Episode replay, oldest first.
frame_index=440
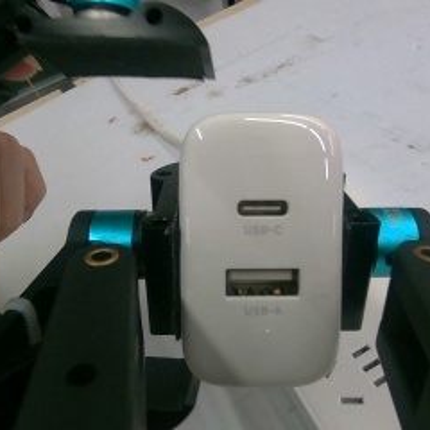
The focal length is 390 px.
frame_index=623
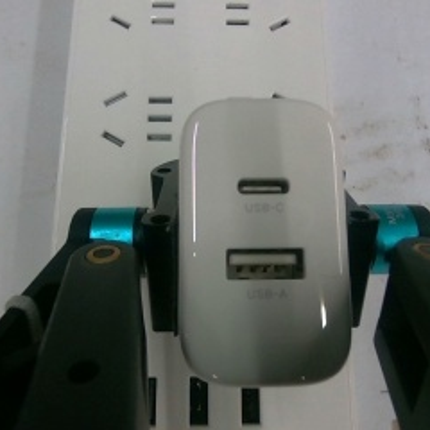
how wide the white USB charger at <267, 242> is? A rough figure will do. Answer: 3 centimetres
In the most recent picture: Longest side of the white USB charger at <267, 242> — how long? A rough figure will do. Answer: 5 centimetres
